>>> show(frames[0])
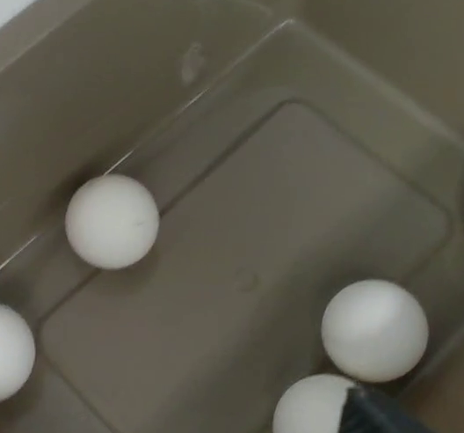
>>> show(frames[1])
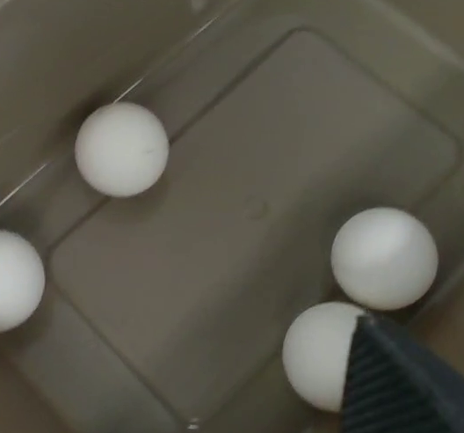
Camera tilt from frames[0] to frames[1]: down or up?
Down
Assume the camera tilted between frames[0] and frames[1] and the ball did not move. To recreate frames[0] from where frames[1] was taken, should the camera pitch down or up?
Up
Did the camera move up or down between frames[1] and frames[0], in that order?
Up
